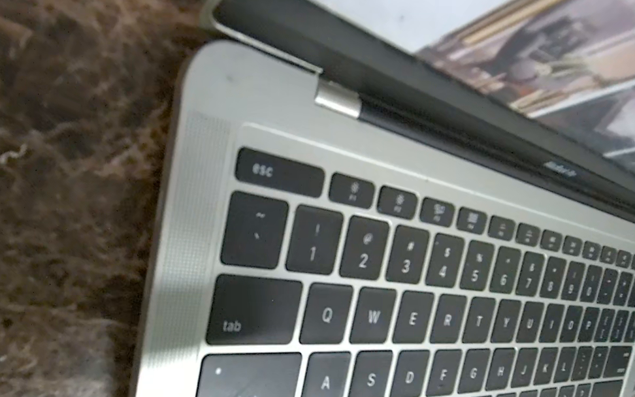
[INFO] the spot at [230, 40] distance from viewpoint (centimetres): 9.8
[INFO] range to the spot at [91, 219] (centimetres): 8.7
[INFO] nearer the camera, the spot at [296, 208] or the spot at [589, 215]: spot at [296, 208]
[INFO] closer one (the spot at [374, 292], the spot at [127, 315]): spot at [127, 315]
